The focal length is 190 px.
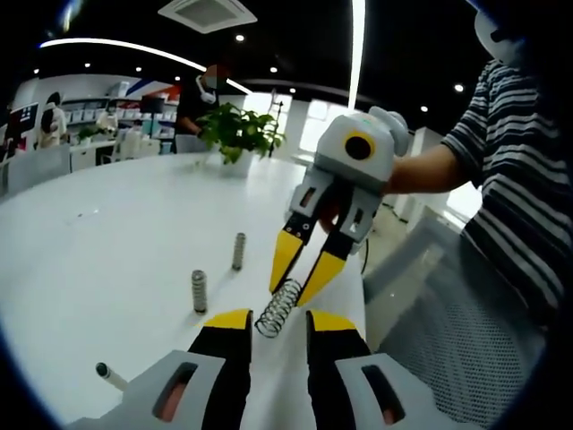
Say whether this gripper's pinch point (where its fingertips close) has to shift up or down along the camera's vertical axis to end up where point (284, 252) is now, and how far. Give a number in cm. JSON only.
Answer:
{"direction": "up", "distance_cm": 3.5}

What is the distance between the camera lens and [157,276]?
207 millimetres

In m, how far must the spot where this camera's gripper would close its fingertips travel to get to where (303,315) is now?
0.116

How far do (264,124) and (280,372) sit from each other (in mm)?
813

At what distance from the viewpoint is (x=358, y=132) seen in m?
0.139

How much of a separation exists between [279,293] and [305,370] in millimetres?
97

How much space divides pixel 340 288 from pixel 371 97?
4.781 metres

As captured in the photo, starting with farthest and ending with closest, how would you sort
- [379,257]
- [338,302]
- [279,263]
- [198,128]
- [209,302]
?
[379,257] → [198,128] → [338,302] → [209,302] → [279,263]

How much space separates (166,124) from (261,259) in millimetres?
5189

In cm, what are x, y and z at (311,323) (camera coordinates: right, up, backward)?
(1.4, -5.2, -8.7)

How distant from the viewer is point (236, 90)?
4.566m

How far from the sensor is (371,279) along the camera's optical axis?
31.3 cm

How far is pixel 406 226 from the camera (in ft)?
11.707

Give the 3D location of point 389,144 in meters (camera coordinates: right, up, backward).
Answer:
(0.091, 0.067, -0.137)

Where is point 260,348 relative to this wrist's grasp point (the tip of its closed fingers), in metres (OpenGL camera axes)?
(-0.028, -0.069, -0.046)

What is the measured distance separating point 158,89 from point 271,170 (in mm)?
4919

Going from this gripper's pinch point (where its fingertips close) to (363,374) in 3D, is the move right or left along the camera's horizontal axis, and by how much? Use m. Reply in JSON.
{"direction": "right", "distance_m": 0.024}

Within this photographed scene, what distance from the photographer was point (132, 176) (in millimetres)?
556

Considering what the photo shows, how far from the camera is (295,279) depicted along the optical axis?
10.98 inches

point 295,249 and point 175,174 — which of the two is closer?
point 295,249

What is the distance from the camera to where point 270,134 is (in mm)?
792

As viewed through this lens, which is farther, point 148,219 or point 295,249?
point 148,219

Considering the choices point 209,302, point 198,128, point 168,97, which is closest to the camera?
point 209,302

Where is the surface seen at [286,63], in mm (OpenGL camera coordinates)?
(71, 3528, -3122)

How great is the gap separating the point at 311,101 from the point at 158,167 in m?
4.771

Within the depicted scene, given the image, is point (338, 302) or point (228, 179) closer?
point (338, 302)

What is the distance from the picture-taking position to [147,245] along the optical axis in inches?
9.97
